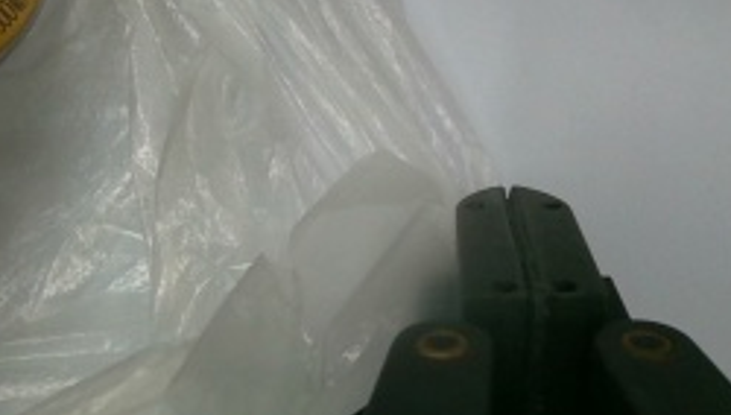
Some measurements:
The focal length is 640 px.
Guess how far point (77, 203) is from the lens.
Approx. 5.1 inches.

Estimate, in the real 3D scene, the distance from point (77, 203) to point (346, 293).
Approx. 2.5 inches.

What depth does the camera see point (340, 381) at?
Approx. 3.7 inches.

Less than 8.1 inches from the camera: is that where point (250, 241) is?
Yes.

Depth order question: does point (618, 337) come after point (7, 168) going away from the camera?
No.

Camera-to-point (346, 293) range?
Approx. 3.9 inches.

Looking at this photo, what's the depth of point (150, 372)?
Approx. 4.6 inches.

